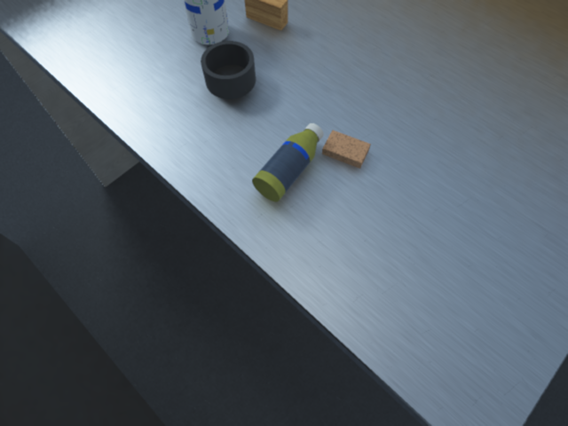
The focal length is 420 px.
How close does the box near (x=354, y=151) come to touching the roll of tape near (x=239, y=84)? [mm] 172
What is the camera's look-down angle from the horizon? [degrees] 63
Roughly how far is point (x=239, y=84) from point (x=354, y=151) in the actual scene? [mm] 230
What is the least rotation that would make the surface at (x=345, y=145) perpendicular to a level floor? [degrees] 90
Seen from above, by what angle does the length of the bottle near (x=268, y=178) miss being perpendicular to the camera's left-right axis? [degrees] 37
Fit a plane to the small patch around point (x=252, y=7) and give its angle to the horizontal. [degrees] 90
